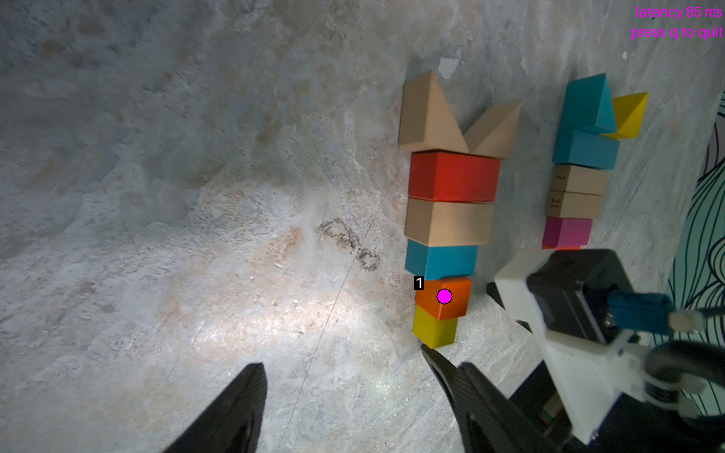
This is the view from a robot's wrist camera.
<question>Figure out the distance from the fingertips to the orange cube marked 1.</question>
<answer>The gap is 0.114 m.</answer>
